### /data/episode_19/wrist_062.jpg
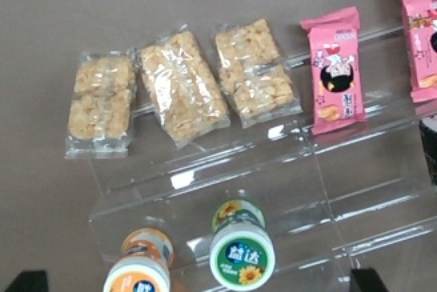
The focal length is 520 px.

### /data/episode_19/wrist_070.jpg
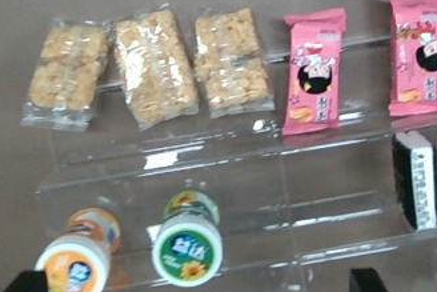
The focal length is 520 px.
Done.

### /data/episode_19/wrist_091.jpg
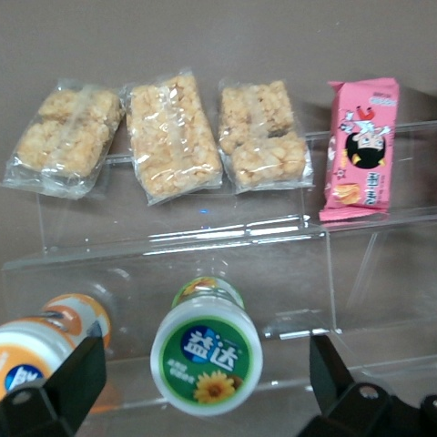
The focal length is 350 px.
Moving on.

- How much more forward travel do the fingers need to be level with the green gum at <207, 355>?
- 1.2 centimetres
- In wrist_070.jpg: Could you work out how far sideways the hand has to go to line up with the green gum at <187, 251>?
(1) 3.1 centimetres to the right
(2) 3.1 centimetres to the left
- 2
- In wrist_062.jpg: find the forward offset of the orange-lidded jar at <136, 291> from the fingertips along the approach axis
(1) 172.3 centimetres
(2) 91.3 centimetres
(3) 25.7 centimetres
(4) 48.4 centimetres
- 3
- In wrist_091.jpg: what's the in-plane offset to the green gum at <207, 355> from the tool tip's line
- 0.2 centimetres to the left, 1.4 centimetres down
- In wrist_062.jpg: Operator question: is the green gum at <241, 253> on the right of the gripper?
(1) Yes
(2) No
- 1
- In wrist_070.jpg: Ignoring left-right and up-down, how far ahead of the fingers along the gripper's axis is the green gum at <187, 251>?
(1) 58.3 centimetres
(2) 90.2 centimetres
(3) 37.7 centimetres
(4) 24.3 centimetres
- 4
